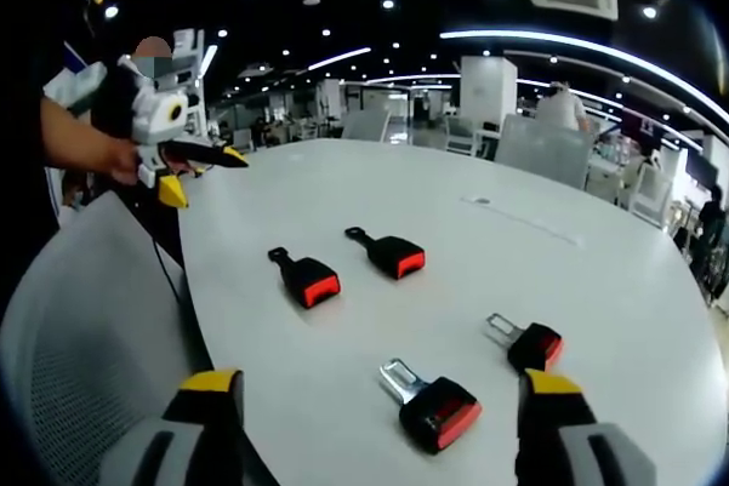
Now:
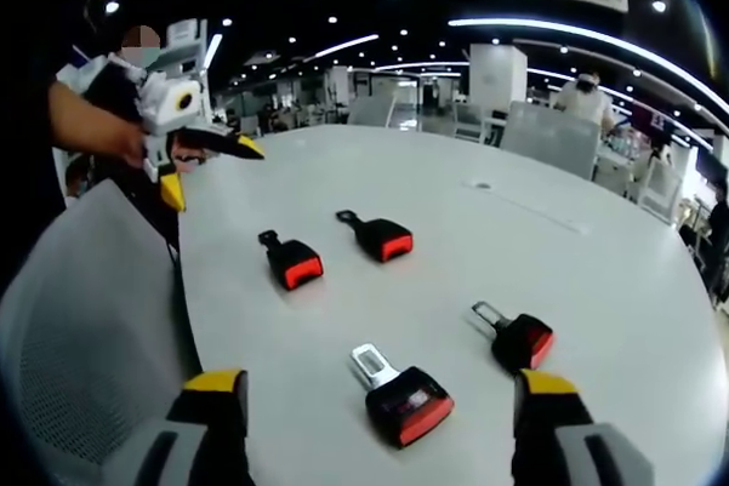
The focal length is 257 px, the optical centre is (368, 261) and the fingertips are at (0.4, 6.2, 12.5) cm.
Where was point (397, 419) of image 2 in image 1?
[434, 426]
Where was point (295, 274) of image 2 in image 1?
[313, 292]
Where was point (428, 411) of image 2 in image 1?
[460, 417]
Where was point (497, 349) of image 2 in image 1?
[513, 357]
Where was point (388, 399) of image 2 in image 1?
[424, 409]
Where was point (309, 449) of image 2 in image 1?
[346, 460]
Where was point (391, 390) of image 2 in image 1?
[425, 401]
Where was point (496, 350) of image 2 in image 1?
[512, 358]
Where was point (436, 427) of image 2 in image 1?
[466, 431]
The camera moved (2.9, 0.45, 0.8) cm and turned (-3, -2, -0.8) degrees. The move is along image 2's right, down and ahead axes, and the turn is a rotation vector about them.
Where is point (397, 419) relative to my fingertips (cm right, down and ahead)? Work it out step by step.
Match in image 1: (434, 426)
Lens distortion: too large to triangulate
Estimated depth ~ 13.9 cm
Right of the camera ~ 1.8 cm
Down from the camera ~ 10.0 cm
From the fingertips = (right, down, depth) - fingertips = (1.8, 10.0, 13.9) - (0.4, 6.2, 12.5) = (1.4, 3.8, 1.4) cm
Would the fingertips close on that exact spot? no
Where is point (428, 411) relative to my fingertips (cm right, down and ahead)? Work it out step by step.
Match in image 1: (460, 417)
Lens distortion: too large to triangulate
Estimated depth ~ 14.3 cm
Right of the camera ~ 3.9 cm
Down from the camera ~ 9.7 cm
From the fingertips = (right, down, depth) - fingertips = (3.9, 9.7, 14.3) - (0.4, 6.2, 12.5) = (3.5, 3.5, 1.8) cm
Would the fingertips close on that exact spot? no
